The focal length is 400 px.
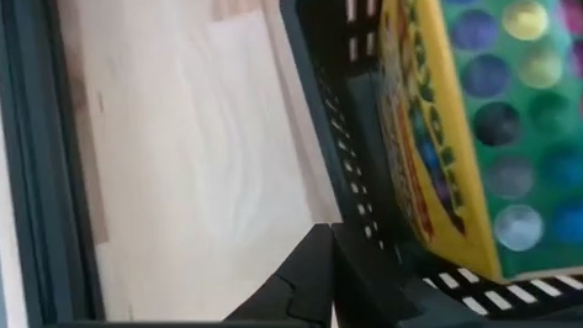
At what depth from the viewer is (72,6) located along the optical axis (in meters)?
0.187

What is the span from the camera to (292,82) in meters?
0.168

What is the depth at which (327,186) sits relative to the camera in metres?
0.160

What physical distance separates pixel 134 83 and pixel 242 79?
0.160ft

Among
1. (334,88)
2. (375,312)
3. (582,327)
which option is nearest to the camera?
(582,327)

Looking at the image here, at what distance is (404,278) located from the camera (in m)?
0.075

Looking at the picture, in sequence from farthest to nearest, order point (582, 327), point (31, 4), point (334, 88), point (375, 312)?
point (31, 4), point (334, 88), point (375, 312), point (582, 327)

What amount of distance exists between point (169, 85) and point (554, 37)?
143 mm

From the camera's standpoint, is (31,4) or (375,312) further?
(31,4)

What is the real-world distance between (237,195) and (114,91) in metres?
0.074

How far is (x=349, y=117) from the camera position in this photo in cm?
15.9

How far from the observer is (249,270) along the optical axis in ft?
0.527

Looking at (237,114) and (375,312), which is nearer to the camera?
(375,312)

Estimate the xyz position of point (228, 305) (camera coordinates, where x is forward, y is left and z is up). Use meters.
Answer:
(0.160, 0.025, -0.057)

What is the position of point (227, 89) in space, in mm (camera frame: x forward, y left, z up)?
(172, 27, 32)

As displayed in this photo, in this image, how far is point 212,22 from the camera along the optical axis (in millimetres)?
177

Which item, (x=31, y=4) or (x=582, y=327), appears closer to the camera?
(x=582, y=327)

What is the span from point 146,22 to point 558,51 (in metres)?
0.162

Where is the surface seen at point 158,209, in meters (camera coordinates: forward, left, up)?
(0.169, 0.056, -0.019)

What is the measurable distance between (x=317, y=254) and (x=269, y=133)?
8.9cm

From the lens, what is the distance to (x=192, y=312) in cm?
16.1

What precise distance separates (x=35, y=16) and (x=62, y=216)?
0.089m

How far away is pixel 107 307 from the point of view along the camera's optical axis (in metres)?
0.166
